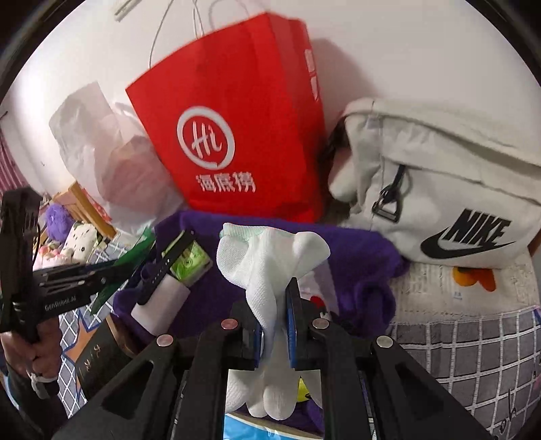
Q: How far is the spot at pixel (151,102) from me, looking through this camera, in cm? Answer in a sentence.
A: The camera is separated from the spot at pixel (151,102) by 19.7 cm.
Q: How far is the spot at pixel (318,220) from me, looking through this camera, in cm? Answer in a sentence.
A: The camera is separated from the spot at pixel (318,220) by 28.0 cm.
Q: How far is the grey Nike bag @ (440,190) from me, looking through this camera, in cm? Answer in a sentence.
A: The camera is separated from the grey Nike bag @ (440,190) by 15.0 cm.
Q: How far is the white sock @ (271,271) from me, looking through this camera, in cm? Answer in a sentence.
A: The camera is separated from the white sock @ (271,271) by 11.3 cm.
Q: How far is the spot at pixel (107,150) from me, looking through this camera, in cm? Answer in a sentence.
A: The camera is separated from the spot at pixel (107,150) by 23.7 cm.
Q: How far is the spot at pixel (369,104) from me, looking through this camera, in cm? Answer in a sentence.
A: The camera is separated from the spot at pixel (369,104) by 15.6 cm.
